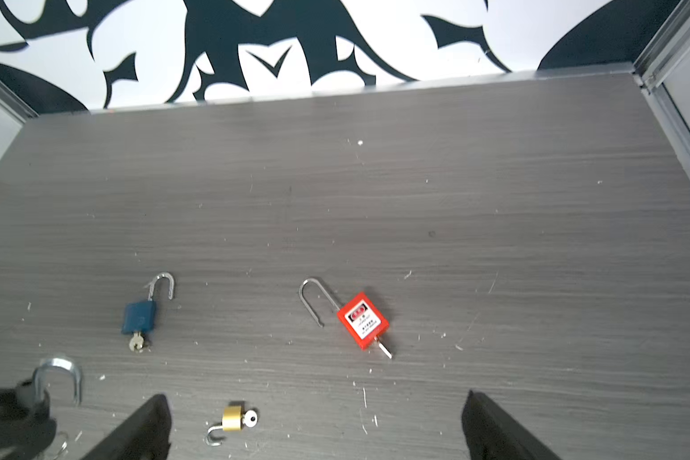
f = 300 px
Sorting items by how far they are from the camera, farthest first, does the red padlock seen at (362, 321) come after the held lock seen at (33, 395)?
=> No
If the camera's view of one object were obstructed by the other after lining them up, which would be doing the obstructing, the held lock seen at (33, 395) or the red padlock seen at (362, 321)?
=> The held lock
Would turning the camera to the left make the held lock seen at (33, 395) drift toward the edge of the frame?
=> No
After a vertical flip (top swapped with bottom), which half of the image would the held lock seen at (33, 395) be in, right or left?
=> Left
